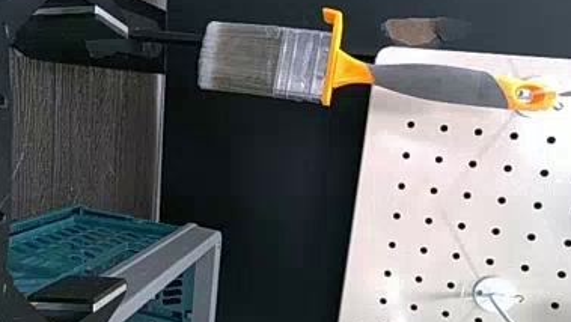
[INFO] paintbrush visible: yes
